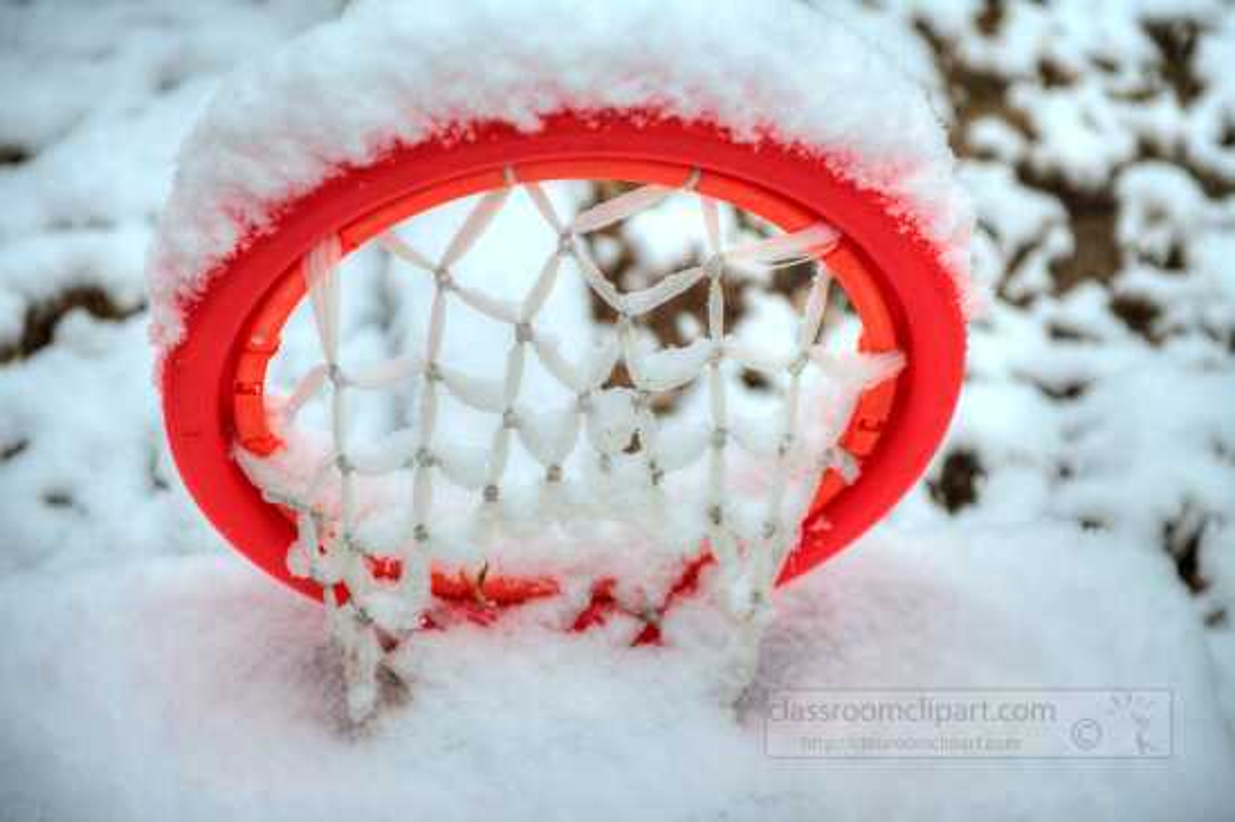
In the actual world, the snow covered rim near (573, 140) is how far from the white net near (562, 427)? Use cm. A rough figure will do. approximately 16 cm
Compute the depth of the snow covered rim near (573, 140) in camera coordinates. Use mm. approximately 691 mm
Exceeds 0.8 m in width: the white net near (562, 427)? no
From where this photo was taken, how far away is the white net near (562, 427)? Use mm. approximately 787 mm
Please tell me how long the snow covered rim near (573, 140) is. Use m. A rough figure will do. approximately 0.37 m
